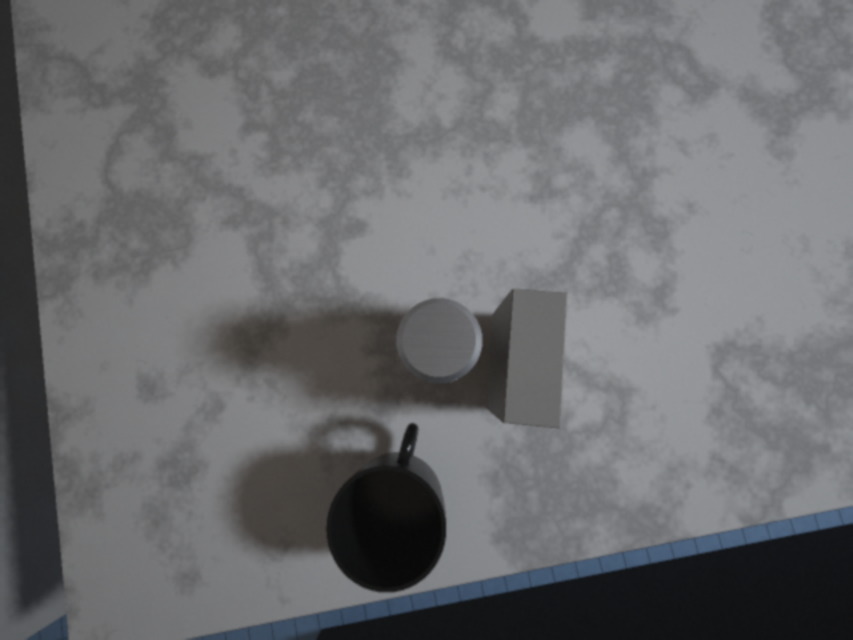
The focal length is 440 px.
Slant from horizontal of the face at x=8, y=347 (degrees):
90
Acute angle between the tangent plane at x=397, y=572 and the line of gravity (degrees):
2
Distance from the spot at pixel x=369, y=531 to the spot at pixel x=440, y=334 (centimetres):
21.7
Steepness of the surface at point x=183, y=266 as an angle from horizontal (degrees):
0
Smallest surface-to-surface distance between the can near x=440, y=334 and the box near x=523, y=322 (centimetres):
1.7
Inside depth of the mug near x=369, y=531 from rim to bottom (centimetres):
7.2
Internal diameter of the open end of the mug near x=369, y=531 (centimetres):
8.0
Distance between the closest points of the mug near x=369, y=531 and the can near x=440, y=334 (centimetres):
3.7
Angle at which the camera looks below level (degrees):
83
